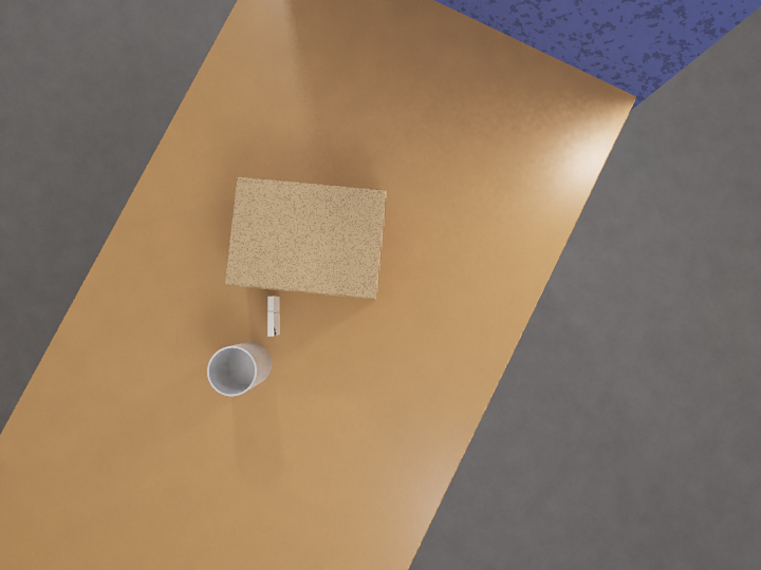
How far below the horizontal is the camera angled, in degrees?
87
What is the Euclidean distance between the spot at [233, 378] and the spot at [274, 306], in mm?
115
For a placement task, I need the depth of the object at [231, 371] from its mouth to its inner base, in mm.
64
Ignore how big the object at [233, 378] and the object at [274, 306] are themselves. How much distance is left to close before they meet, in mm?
21
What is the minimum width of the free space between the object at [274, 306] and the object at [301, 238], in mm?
9
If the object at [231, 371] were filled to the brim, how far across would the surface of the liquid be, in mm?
56
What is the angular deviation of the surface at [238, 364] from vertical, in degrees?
90
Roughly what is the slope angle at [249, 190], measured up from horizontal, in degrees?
0
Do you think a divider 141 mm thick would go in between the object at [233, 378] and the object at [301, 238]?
no
